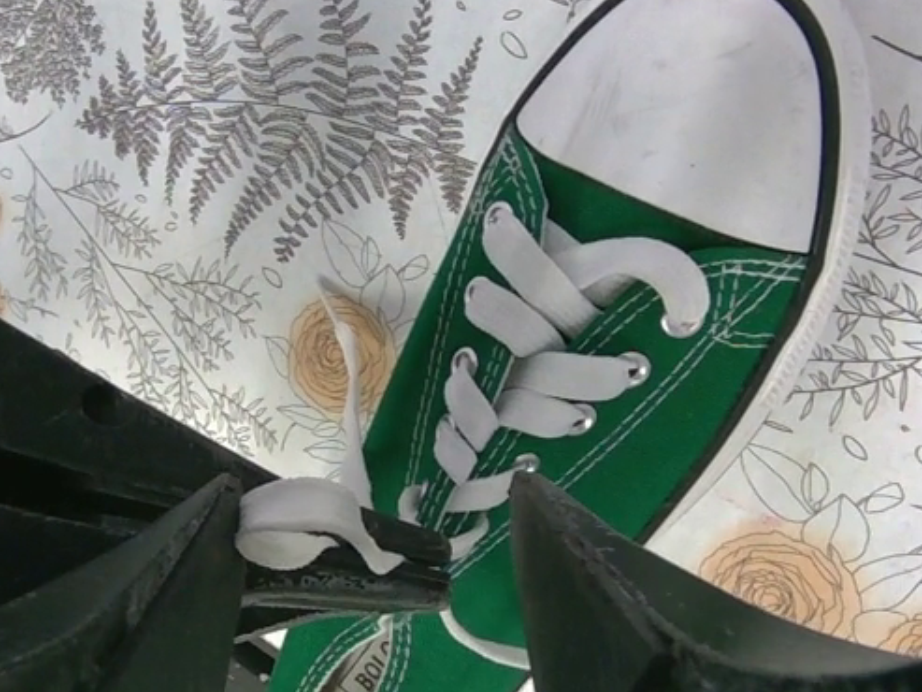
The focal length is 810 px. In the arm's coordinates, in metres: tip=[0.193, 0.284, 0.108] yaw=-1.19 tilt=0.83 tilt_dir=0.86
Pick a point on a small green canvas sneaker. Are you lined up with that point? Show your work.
Small green canvas sneaker: at (623, 313)
Where the gripper would land if lowered vertically: (463, 445)
Offset right in the image ≈ 0.032 m
Offset up in the image ≈ 0.030 m
Image right, in the arm's axes = (cos(yaw), sin(yaw)) = (cos(-1.19), sin(-1.19)) = (0.372, -0.928)
Image up, in the arm's axes = (-sin(yaw), cos(yaw)) = (0.928, 0.372)
Move = offset right · image right + offset up · image up = 0.032 · (0.372, -0.928) + 0.030 · (0.928, 0.372) = (0.040, -0.019) m
Goal = tip + move = (0.193, 0.284) + (0.040, -0.019) = (0.233, 0.265) m
Distance to move = √(0.040² + (-0.019)²) = 0.044 m
Lined up (within 0.02 m)? 0.044 ≥ 0.02, so no
